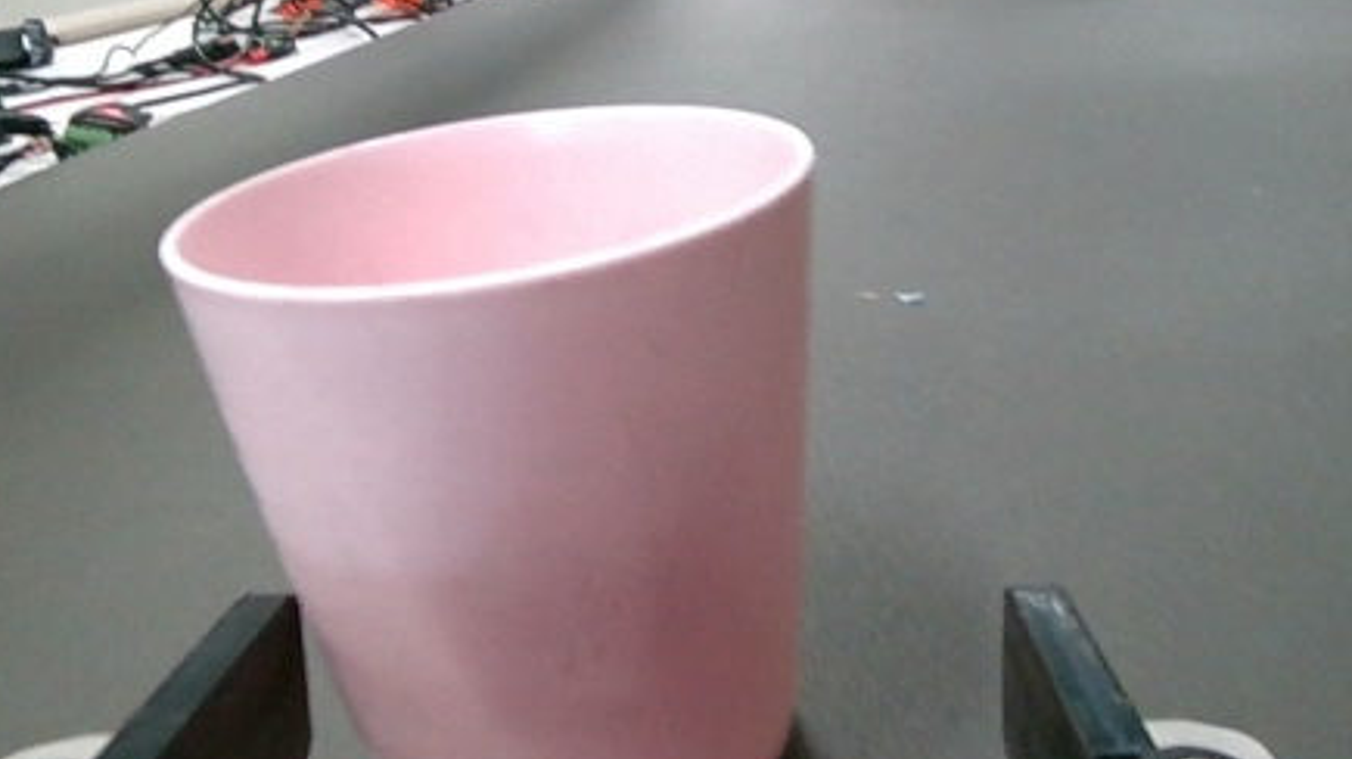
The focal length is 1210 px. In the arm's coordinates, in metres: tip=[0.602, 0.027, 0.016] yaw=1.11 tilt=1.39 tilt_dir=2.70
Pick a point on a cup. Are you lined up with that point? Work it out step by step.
Cup: pixel (517, 489)
Where the gripper would land if lowered straight down: (674, 737)
Error right in the image: about -0.005 m
Error up in the image: about -0.038 m (as if seen from straight overhead; perspective puts the point's pixel above the landing spot)
Image right, in the arm's axes = (cos(yaw), sin(yaw)) = (cos(1.11), sin(1.11)) = (0.445, 0.896)
Image up, in the arm's axes = (-sin(yaw), cos(yaw)) = (-0.896, 0.445)
Move = error right * image right + error up * image up = -0.005 * (0.445, 0.896) + (-0.038) * (-0.896, 0.445) = (0.032, -0.021) m
Target = tip + move = (0.602, 0.027) + (0.032, -0.021) = (0.634, 0.006) m
Length of the move = sqrt(0.032^2 + (-0.021)^2) = 0.038 m
Lined up (within 0.02 m)? 0.038 >= 0.02, so no
